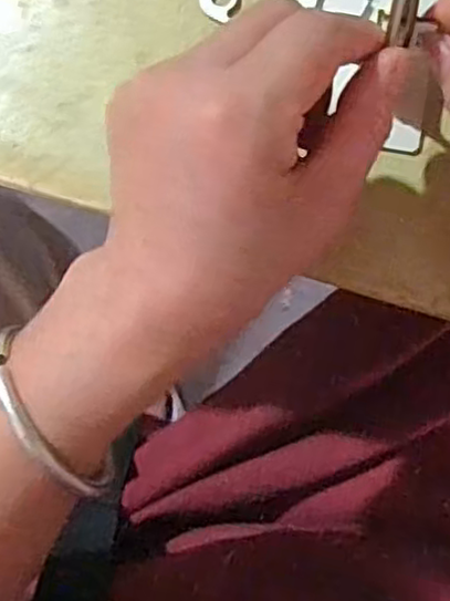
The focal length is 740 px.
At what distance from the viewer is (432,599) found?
1.478ft

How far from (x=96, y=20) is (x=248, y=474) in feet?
0.921

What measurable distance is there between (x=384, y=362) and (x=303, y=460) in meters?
0.080

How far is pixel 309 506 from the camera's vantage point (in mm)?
472

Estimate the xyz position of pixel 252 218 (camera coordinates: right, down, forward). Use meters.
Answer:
(0.009, -0.025, 0.228)

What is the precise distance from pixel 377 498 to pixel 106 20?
12.51 inches

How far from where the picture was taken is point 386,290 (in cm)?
31.6

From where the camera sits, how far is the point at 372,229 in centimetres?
32.1

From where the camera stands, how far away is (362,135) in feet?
0.810

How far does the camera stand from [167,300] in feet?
0.824

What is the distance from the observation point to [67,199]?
1.087 feet

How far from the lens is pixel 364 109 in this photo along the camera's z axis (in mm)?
246

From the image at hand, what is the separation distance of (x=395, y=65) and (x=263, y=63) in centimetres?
5.5

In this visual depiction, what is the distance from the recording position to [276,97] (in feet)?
0.698

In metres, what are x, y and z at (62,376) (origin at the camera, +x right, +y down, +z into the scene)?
(-0.054, 0.024, 0.269)

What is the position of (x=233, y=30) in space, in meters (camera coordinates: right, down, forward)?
(0.002, -0.087, 0.232)

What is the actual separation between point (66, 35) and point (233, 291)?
166 mm
